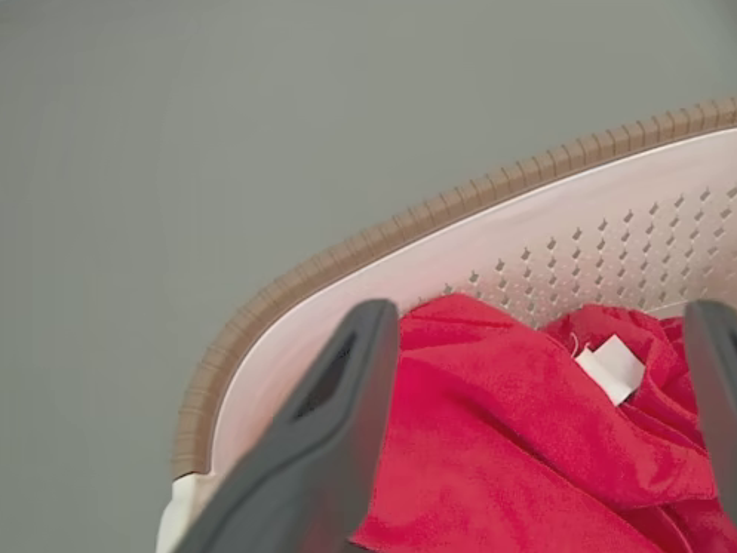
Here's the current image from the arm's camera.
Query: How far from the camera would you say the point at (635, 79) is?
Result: about 0.478 metres
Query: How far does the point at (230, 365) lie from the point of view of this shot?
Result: about 0.268 metres
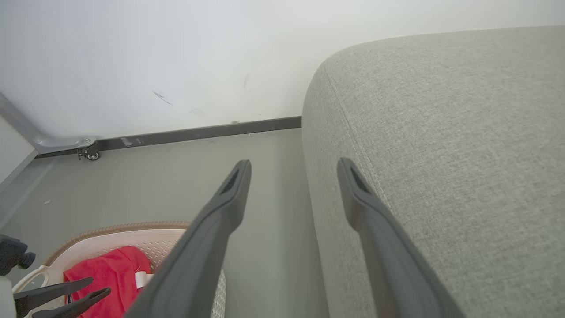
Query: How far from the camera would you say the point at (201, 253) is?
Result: about 0.067 metres
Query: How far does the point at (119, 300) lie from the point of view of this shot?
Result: about 0.346 metres
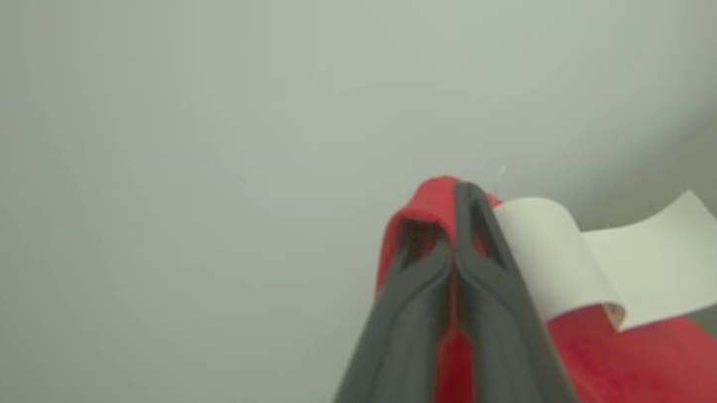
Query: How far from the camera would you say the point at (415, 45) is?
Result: about 0.493 metres
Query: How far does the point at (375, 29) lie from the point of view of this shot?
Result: about 0.471 metres
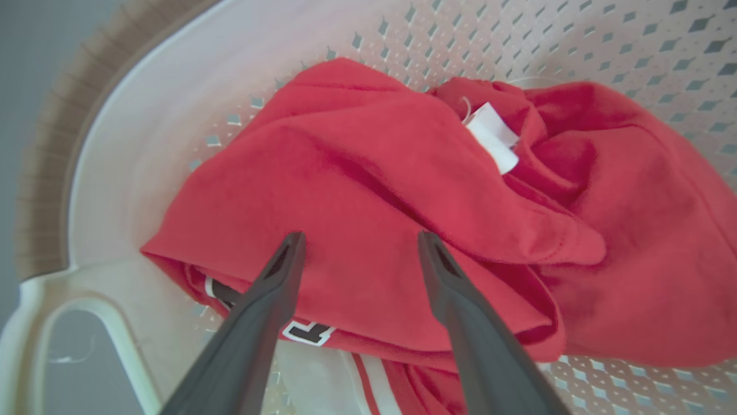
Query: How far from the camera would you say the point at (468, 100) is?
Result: about 0.148 metres
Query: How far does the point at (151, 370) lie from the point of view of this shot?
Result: about 0.090 metres
